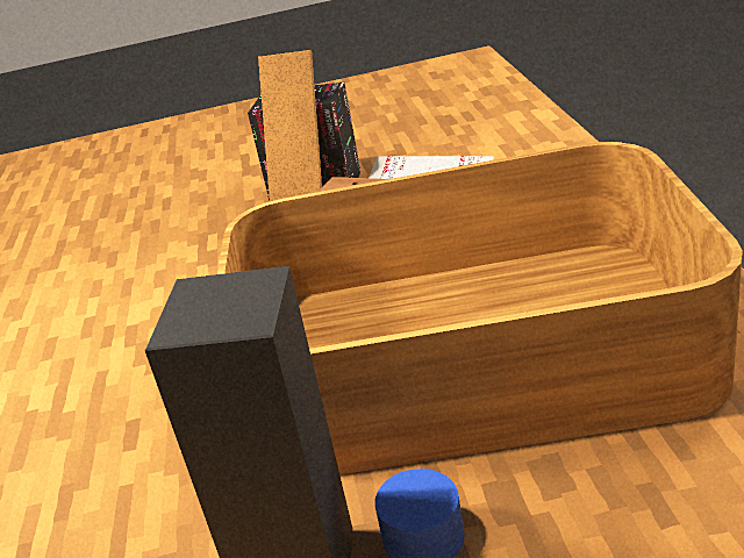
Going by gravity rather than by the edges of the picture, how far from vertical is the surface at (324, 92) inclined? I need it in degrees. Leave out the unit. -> 90
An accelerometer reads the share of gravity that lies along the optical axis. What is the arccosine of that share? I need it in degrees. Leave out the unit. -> 59
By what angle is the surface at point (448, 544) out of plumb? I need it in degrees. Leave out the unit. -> 0
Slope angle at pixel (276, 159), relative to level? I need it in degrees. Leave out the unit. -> 62
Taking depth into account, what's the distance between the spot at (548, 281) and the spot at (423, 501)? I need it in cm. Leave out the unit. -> 24.6
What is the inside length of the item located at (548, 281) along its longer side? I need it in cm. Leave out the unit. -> 29.0
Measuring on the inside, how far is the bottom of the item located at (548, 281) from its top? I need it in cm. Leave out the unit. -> 8.3
